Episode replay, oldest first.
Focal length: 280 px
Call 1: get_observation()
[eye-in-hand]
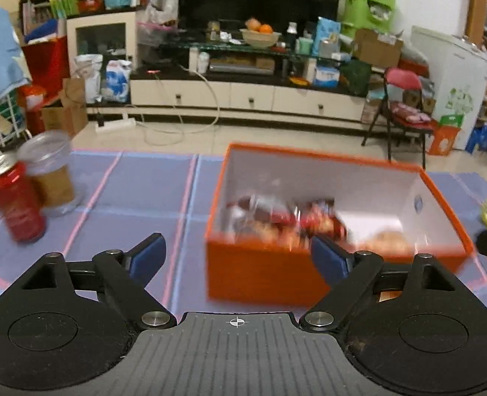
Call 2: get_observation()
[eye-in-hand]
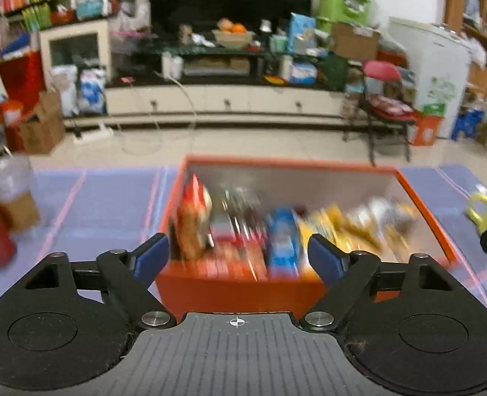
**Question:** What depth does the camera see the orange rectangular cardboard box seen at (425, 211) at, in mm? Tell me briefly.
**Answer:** Roughly 271 millimetres.

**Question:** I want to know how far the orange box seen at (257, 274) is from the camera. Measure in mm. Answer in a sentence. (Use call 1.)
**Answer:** Its depth is about 240 millimetres.

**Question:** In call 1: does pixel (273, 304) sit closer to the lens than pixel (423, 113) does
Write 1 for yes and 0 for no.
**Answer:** 1

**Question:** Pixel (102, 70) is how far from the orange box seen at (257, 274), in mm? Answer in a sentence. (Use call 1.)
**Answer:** The distance is about 1624 millimetres.

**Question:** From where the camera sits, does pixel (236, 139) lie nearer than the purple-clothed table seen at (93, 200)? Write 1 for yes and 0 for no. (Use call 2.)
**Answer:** 0

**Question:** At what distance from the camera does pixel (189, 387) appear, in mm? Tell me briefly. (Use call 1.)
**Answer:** Around 45 millimetres.

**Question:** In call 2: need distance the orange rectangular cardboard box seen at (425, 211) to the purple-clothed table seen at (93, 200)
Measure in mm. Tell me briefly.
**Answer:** roughly 470 millimetres

